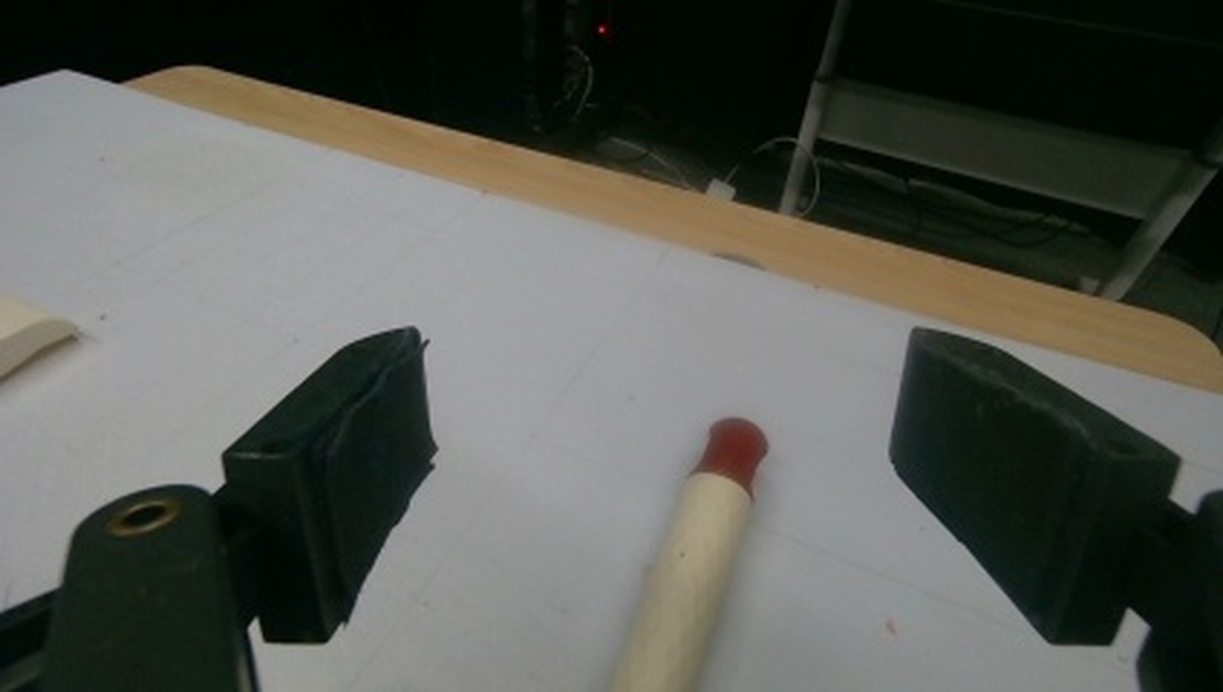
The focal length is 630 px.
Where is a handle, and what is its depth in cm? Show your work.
Pixel: (687, 569)
Edge pixels: (658, 548), (732, 573)
Apparent span = √((732 - 658)² + (573 - 548)²) = 78 px
Physical span ≈ 2.3 cm
Distance from the camera = focal length · physical span / apparent span = 630 · 2.3 / 78 = 18.6 cm
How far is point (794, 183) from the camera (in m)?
1.484
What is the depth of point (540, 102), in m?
1.656
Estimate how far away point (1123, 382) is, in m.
0.276
